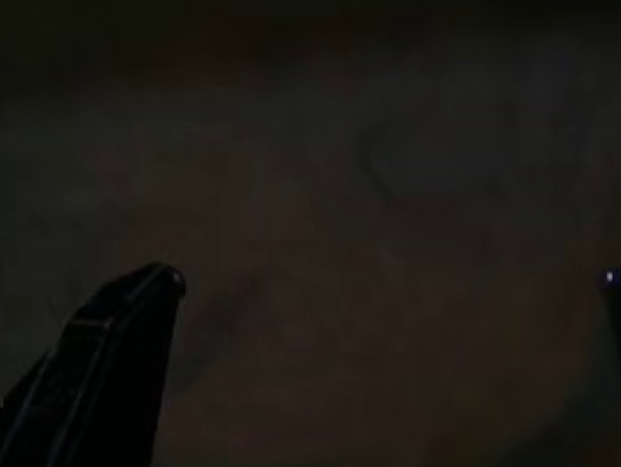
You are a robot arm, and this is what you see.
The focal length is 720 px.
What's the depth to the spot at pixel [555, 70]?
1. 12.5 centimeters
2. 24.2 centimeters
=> 2
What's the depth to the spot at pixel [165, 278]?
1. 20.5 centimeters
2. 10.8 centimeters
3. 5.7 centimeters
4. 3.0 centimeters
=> 2
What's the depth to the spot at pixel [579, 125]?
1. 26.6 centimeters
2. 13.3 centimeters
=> 1
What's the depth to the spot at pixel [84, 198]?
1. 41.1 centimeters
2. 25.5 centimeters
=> 2
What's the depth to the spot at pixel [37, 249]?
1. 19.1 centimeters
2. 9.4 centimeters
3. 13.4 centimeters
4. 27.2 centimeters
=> 4
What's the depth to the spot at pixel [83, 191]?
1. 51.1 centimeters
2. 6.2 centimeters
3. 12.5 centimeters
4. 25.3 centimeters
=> 4
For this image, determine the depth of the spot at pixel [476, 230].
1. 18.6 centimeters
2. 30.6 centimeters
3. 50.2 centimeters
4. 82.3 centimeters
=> 2
